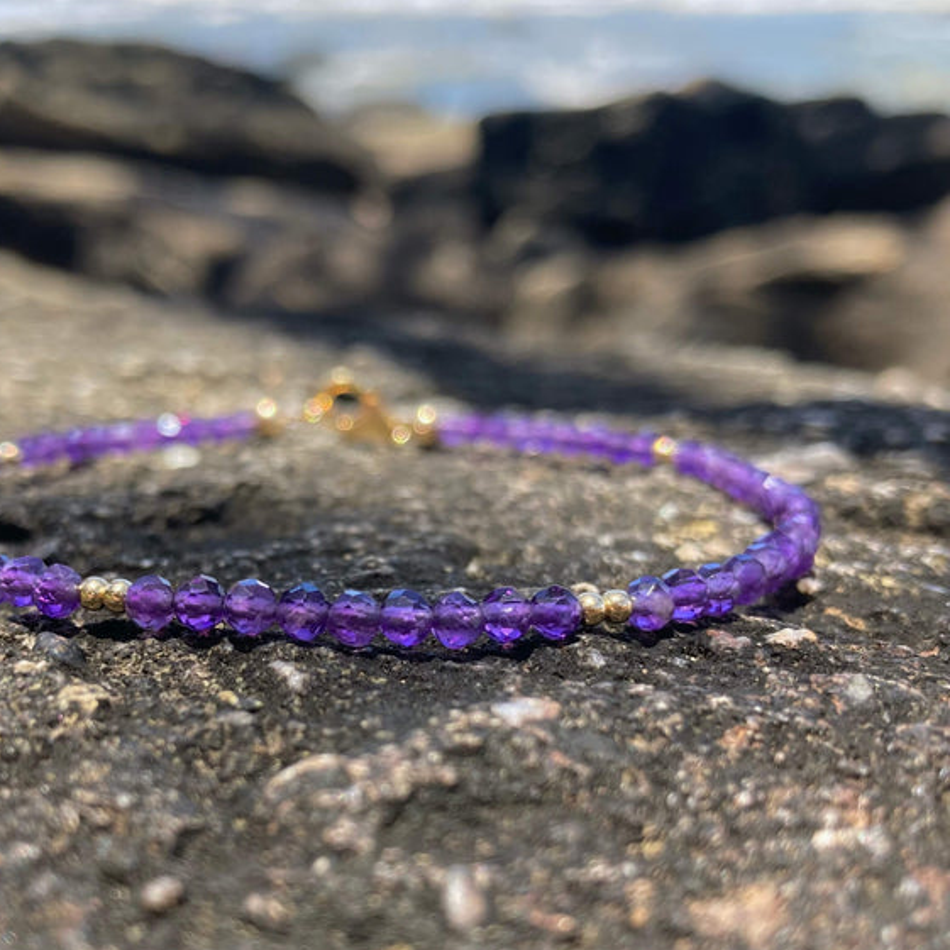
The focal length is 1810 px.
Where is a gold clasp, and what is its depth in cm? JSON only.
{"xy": [363, 414], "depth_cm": 14.5}
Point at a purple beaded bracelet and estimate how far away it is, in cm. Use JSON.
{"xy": [353, 608], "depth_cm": 10.9}
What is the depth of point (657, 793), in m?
0.097
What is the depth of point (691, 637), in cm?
11.1
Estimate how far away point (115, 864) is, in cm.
9.4
